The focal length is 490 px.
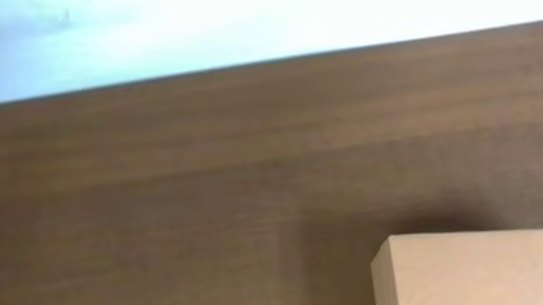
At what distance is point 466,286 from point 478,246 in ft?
0.129

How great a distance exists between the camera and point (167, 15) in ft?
1.957

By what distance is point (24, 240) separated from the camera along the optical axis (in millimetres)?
574

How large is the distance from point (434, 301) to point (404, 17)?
15.09 inches

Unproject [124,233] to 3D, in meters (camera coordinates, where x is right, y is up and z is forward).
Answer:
(-0.178, -0.098, 0.576)

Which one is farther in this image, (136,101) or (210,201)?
(136,101)

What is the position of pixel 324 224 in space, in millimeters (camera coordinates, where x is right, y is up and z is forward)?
(61, -85, 577)

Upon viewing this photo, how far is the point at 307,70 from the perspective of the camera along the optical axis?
681 millimetres

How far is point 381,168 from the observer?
0.609 m

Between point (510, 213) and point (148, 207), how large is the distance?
42.3cm

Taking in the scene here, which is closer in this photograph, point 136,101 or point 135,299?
point 135,299

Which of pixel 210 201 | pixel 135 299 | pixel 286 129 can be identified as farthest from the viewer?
pixel 286 129

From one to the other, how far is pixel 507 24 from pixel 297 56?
0.939 feet

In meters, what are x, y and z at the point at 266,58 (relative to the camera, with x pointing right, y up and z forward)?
(-0.008, 0.128, 0.691)

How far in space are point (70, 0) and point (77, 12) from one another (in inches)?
0.74

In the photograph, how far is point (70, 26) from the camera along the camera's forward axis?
58.1 centimetres

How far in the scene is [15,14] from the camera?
1.812ft

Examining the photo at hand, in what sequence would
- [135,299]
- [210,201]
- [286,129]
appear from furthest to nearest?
1. [286,129]
2. [210,201]
3. [135,299]

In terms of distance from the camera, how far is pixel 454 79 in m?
0.667

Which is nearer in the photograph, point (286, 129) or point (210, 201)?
point (210, 201)

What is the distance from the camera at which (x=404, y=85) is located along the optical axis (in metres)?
0.665

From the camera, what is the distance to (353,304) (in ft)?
1.743

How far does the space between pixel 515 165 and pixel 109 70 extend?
0.525 metres
